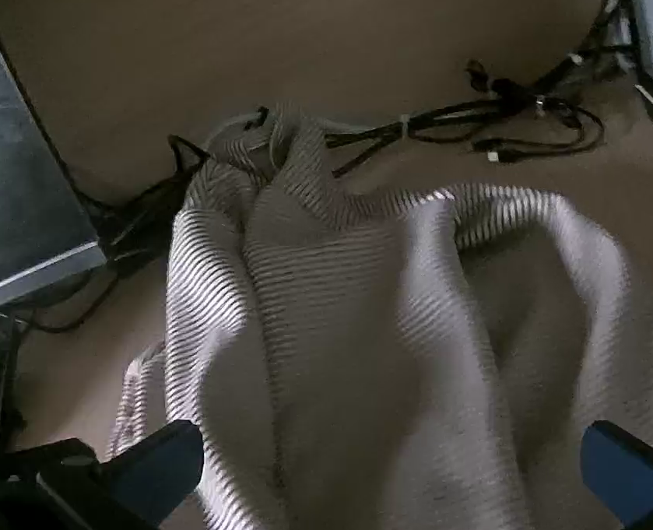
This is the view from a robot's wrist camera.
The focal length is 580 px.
<question>In three-dimensional space, how far apart are the spot at x=644, y=144 and the spot at x=576, y=296? Report lengths in cm. Roughly is fine.</question>
<answer>16</answer>
<question>In the actual world, the spot at x=465, y=82 is how far from the spot at x=538, y=236? Report lengths in cm. Roughly is fine.</question>
<answer>21</answer>
<question>distance camera the spot at x=243, y=131
Report lengths in cm. Roughly is fine.</question>
<answer>45</answer>
<question>Is the distance from the camera to the spot at x=465, y=82 smaller than the distance from the camera to the spot at x=436, y=523? (yes/no)</question>
<answer>no</answer>
<question>I'm wondering how far the spot at x=243, y=131 is from the spot at x=436, y=523. Report lengths in cm. Roughly is fine.</question>
<answer>34</answer>
<question>Is the spot at x=331, y=365 less than 20 centimeters away from where the picture was taken? (yes/no)</question>
<answer>no</answer>
<question>Estimate depth: the spot at x=538, y=236. Report lengths in cm. Roughly is fine.</question>
<answer>31</answer>
